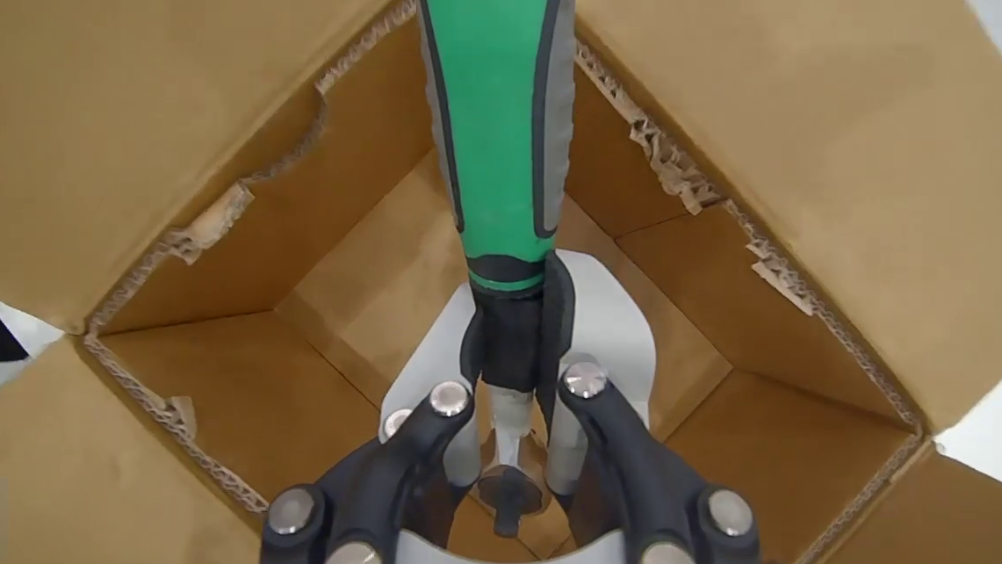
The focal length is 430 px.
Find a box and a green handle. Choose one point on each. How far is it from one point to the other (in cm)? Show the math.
Box: pixel (841, 219), depth ≈ 16.6 cm
Green handle: pixel (493, 0), depth ≈ 6.4 cm
Gap in the image plane ≈ 13.2 cm
Depth gap = 16.6 - 6.4 = 10.2 cm
Total distance = √(gap in the image plane² + depth gap²) = √(13.2² + 10.2²) = 16.7 cm
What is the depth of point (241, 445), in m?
0.19
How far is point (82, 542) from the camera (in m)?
0.14
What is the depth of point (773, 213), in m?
0.17
